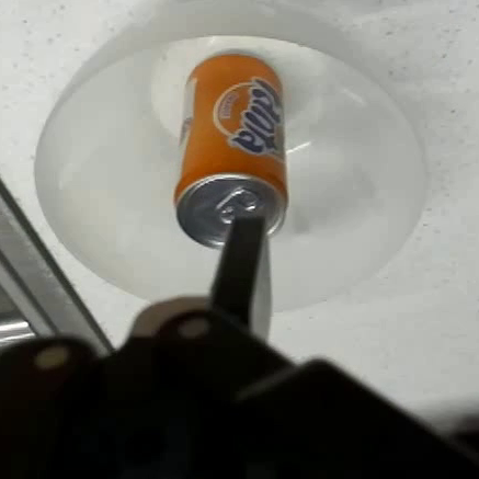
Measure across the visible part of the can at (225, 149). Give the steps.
Physical size ~ 5.2 cm
Endpoints: (182, 152), (285, 147)
Size in pixels = sqrt((285 - 182)**2 + (152 - 147)**2) = 103 px
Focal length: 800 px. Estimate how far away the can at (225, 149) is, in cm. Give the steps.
Depth = focal length * physical size / size in pixels = 800 * 5.2 / 103 = 40.4 cm
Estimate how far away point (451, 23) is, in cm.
45.8
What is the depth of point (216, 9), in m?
0.407
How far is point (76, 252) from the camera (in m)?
0.444
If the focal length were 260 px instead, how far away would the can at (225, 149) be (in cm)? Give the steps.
Depth = focal length * physical size / size in pixels = 260 * 5.2 / 103 = 13.1 cm
